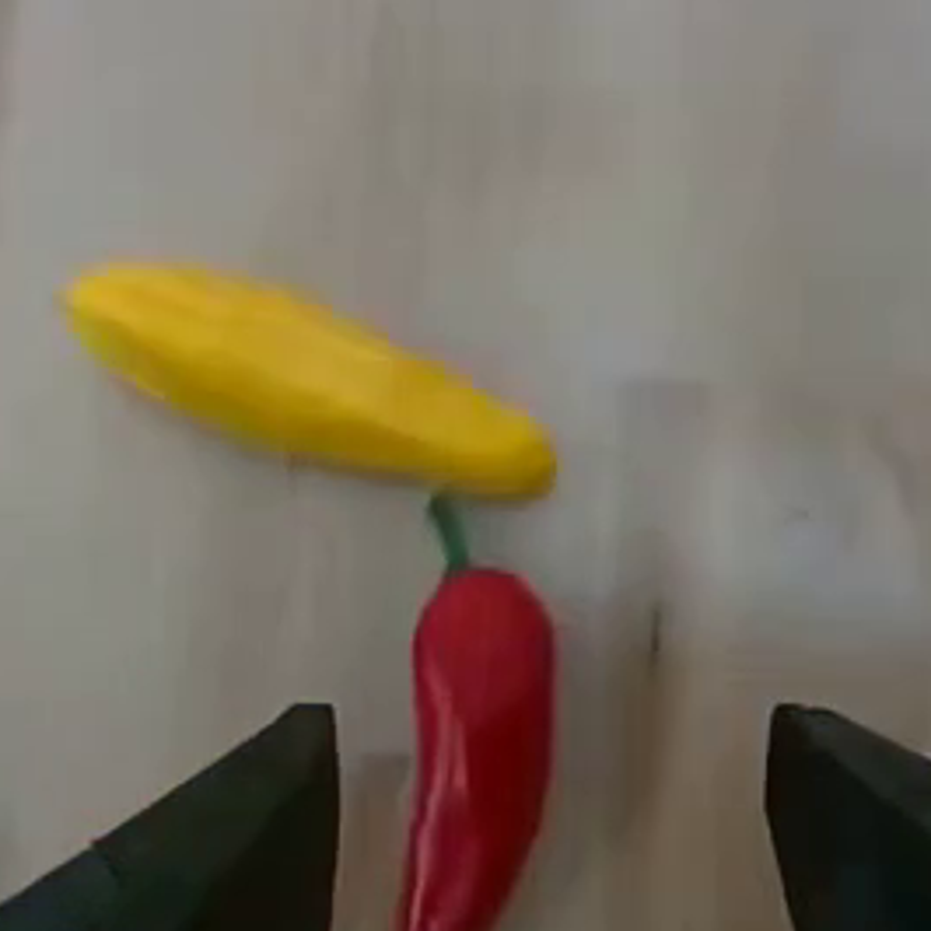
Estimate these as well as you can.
- To bring the small red chili located at (488, 631) to the yellow pepper located at (215, 337), is the motion to the right or to the left in the image?
- Left.
- To place the small red chili located at (488, 631) at the yellow pepper located at (215, 337), would a person move it down or up in the picture?
- Up.
- Is the yellow pepper located at (215, 337) thinner than 0.04 meters across?
- Yes.
